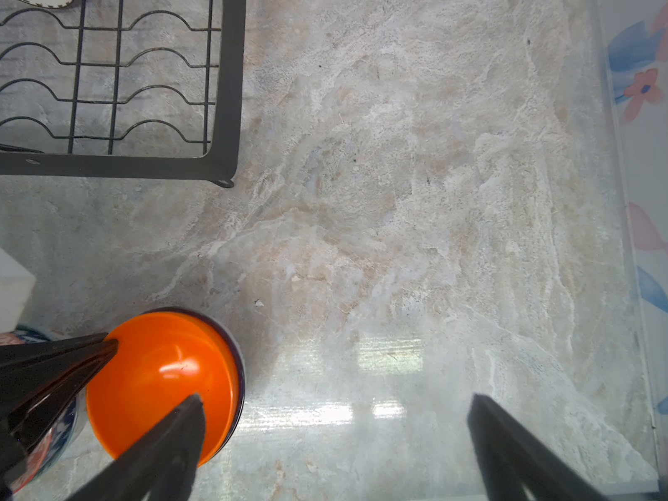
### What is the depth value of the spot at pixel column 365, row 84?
Looks like 29.5 cm.

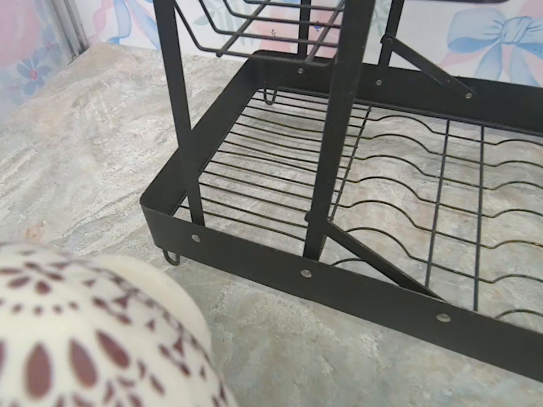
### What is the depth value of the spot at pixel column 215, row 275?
Looks like 35.0 cm.

